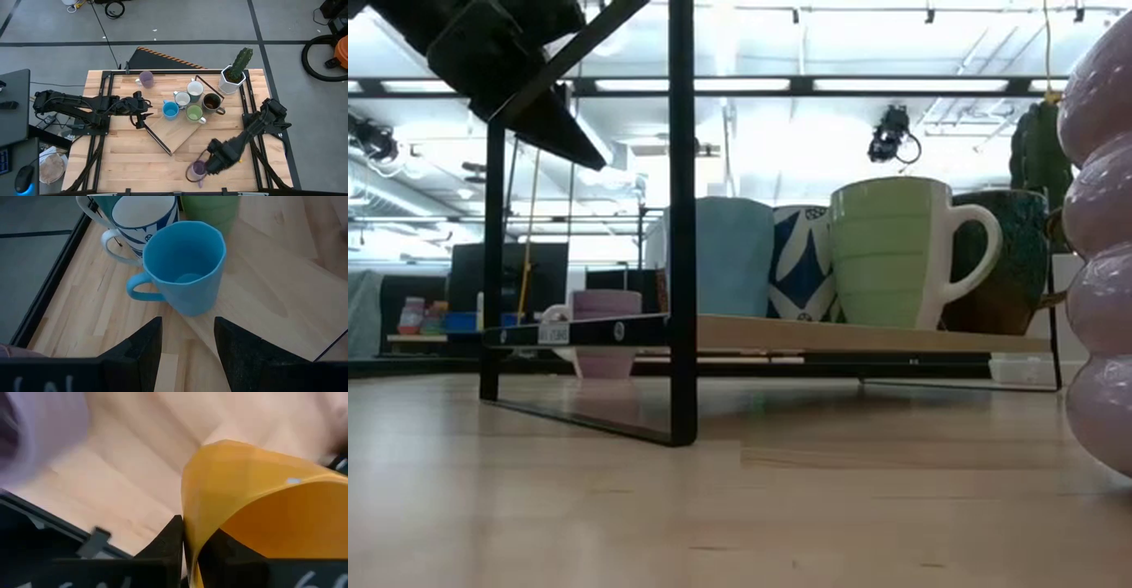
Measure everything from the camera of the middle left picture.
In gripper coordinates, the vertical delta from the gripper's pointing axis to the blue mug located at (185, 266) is 0.8 centimetres up.
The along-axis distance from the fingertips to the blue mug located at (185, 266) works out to 15.2 centimetres.
